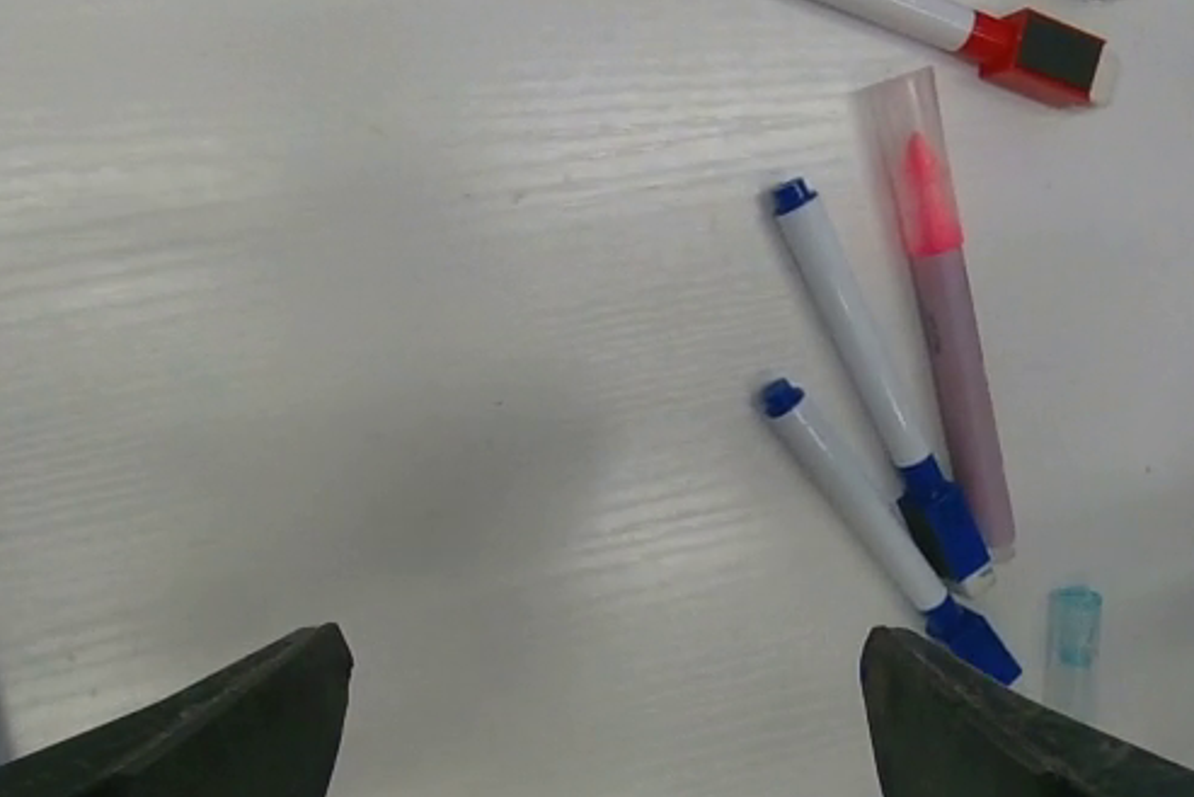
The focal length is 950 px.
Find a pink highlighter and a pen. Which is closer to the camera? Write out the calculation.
Pink highlighter: at (902, 110), depth: about 20.5 cm
Pen: at (943, 529), depth: about 23.1 cm
Compare the depths: 20.5 < 23.1
Closer: pink highlighter
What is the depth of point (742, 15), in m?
0.20
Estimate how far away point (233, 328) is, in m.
0.18
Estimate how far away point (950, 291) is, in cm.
21.6
